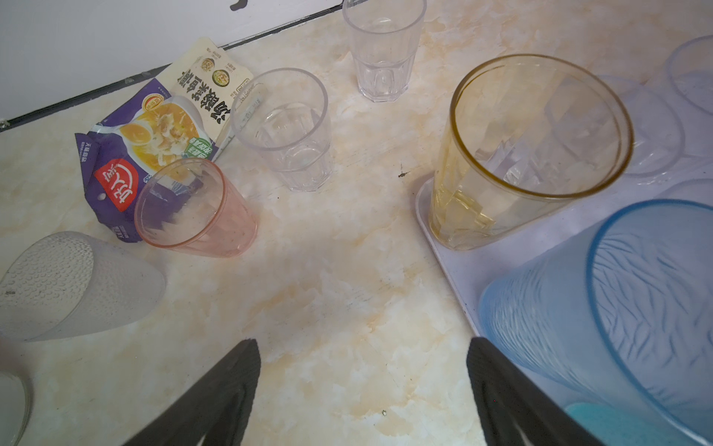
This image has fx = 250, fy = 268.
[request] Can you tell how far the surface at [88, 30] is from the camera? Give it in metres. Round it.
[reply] 0.34 m
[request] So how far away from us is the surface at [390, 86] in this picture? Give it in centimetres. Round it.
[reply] 29 cm
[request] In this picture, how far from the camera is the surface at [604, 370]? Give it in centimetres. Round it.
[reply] 9 cm
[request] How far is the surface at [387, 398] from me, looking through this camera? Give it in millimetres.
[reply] 205 mm
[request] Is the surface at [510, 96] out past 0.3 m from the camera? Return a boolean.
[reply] false
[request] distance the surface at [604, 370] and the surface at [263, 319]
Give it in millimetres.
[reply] 234 mm
